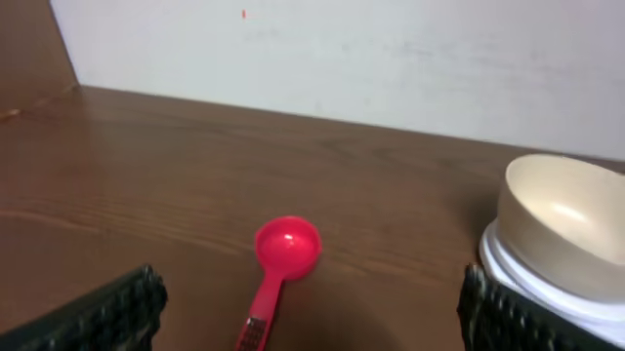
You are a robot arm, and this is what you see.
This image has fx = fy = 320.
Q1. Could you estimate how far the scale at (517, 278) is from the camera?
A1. 11.9 in

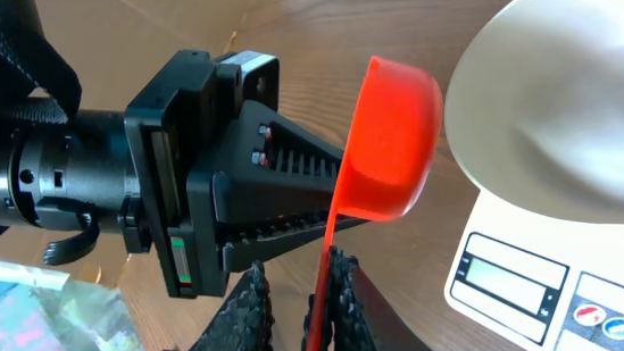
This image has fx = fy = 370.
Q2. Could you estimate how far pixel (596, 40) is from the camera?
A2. 10.1 in

